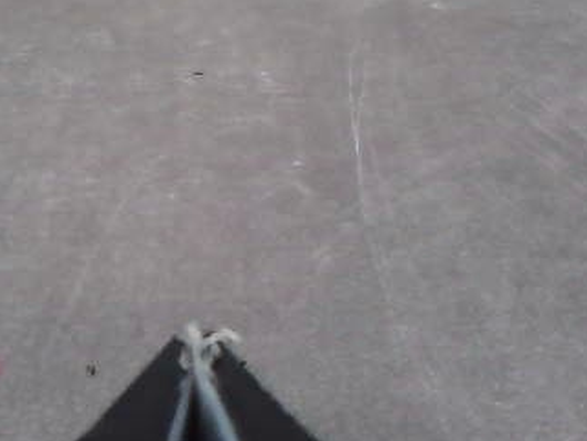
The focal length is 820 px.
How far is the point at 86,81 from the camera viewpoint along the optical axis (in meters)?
0.464

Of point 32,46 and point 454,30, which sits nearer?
point 32,46

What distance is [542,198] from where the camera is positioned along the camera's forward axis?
16.17 inches

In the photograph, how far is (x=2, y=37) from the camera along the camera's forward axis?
0.501 metres

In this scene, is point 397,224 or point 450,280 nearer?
point 450,280

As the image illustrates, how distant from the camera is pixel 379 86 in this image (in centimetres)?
49.5

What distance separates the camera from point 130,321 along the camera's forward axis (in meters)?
0.306

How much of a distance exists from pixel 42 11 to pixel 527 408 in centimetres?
40.5

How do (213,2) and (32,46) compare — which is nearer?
(32,46)

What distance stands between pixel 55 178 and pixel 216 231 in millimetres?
84

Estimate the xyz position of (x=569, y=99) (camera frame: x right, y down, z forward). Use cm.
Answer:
(16.1, -7.1, 50.5)

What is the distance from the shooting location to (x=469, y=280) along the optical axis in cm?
35.0

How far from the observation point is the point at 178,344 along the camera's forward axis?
0.124 metres

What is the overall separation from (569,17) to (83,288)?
44.8cm

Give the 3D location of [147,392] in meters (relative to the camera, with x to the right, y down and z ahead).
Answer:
(-0.019, 0.022, 0.105)

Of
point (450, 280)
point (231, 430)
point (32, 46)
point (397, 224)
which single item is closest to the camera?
point (231, 430)

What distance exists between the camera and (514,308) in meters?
0.339

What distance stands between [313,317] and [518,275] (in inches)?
3.72

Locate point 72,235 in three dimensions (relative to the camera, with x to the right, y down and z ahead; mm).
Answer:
(-94, 6, 343)

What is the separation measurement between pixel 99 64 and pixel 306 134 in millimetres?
138

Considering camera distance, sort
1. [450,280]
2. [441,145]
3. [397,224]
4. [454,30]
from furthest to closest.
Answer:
[454,30], [441,145], [397,224], [450,280]

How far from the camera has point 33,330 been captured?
0.295 meters

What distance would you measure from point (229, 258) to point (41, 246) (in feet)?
0.259
